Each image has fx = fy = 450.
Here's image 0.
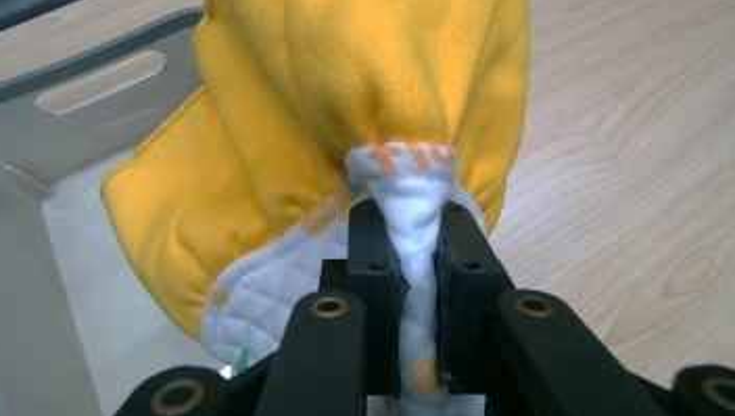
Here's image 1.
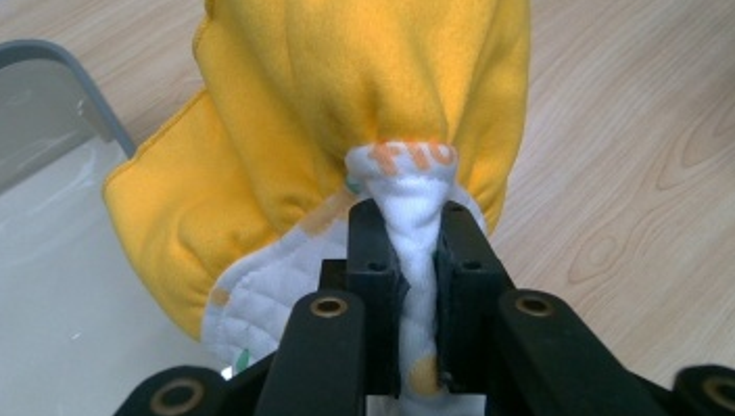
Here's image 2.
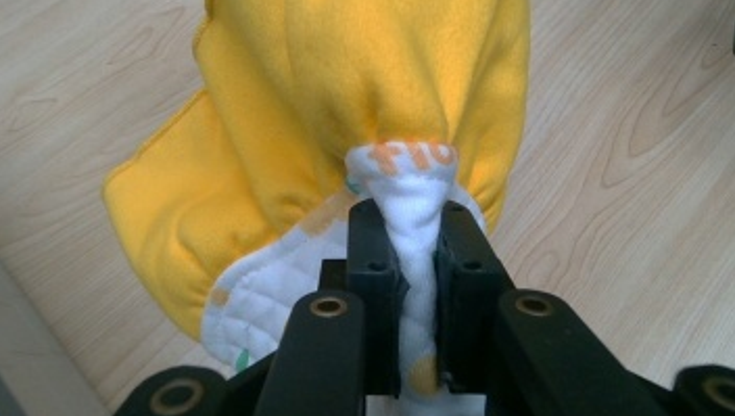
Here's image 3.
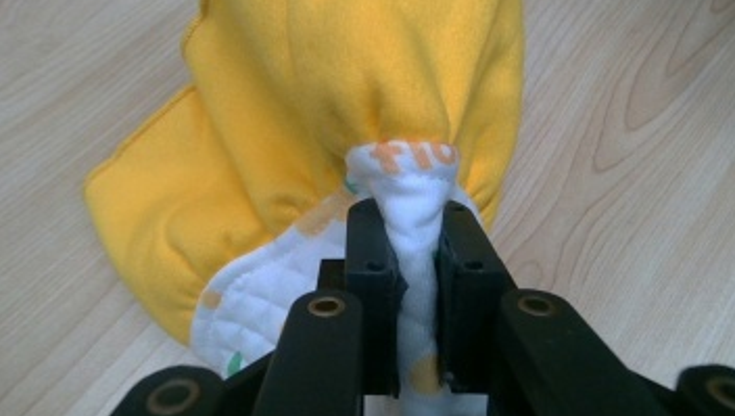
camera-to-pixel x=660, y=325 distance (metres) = 0.191
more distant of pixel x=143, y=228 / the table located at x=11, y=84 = table located at x=11, y=84
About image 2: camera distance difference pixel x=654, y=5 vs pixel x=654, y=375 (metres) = 0.079
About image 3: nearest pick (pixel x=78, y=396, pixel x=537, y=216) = pixel x=78, y=396
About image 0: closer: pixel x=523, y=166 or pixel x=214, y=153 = pixel x=214, y=153
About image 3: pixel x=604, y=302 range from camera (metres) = 0.192
